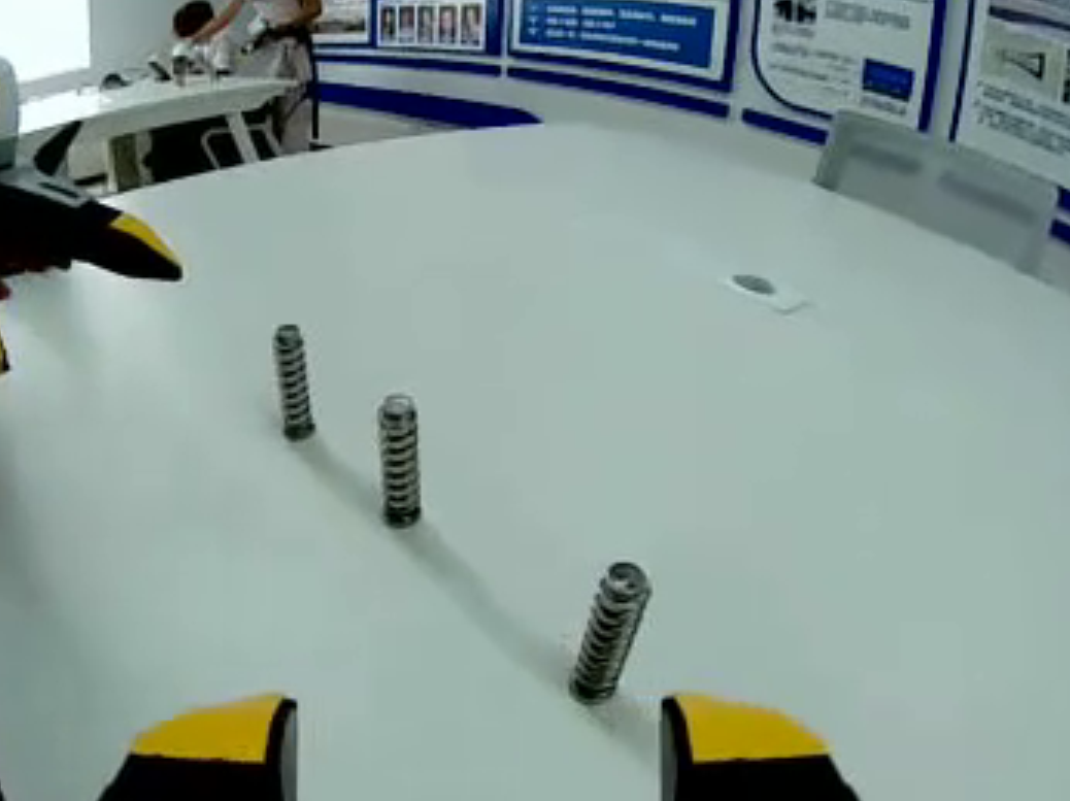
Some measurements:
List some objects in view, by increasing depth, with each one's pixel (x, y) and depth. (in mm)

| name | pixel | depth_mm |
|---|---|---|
| metal spring | [623, 595] | 171 |
| metal spring | [397, 425] | 246 |
| metal spring | [289, 351] | 297 |
| gray mesh chair | [969, 196] | 778 |
| white table | [137, 106] | 1815 |
| gray mesh chair | [218, 143] | 2231 |

